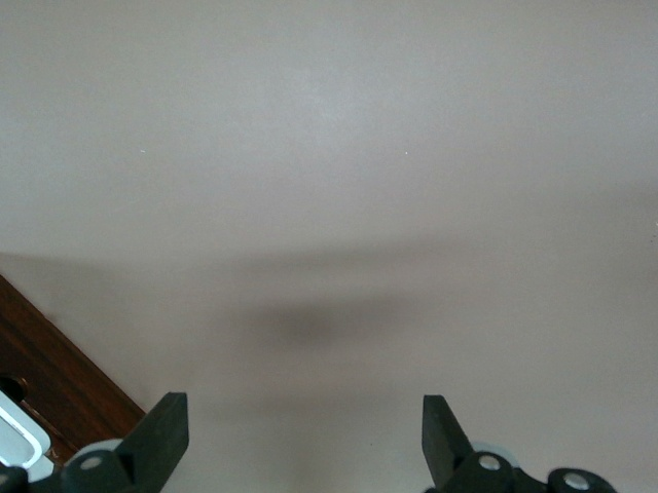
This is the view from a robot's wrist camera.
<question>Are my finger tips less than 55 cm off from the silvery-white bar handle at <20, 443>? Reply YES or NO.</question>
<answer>YES</answer>
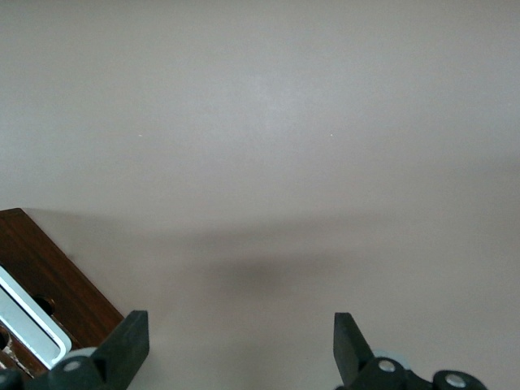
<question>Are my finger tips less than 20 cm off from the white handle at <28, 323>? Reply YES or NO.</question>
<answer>NO</answer>
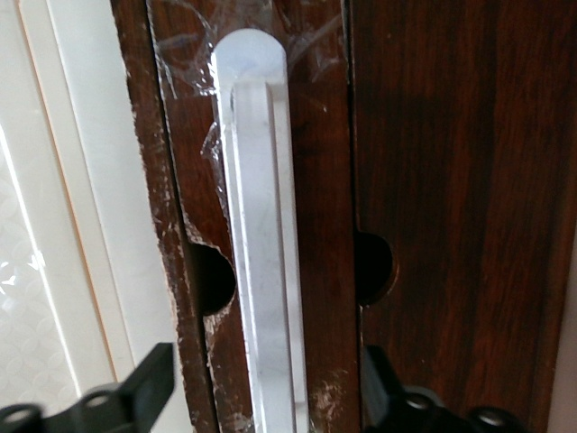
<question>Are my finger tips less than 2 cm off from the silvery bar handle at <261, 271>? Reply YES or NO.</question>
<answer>NO</answer>
